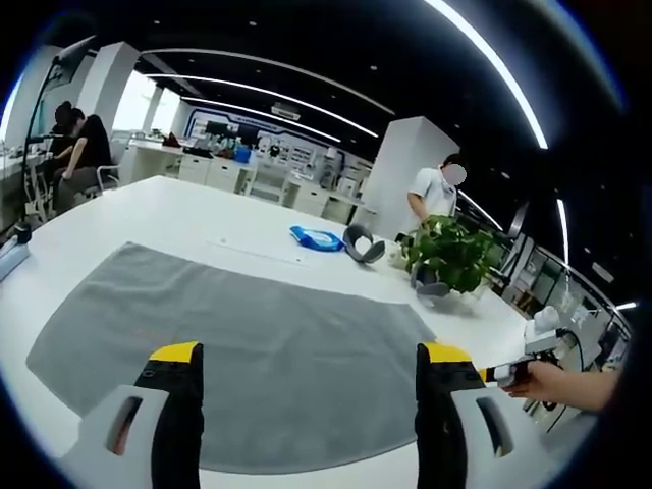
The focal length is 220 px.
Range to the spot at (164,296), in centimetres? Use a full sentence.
The spot at (164,296) is at a depth of 25.8 centimetres.
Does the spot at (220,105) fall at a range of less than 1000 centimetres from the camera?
yep
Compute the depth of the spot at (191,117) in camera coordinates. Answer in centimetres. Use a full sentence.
In this image, the depth of the spot at (191,117) is roughly 499.4 centimetres.
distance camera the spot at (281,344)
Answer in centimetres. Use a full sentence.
The spot at (281,344) lies at roughly 27.8 centimetres from the camera.
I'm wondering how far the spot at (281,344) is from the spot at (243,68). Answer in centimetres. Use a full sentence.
The segment joining the spot at (243,68) and the spot at (281,344) has a length of 520.6 centimetres.
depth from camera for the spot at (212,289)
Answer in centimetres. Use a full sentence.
The spot at (212,289) appears at a camera distance of 32.6 centimetres.
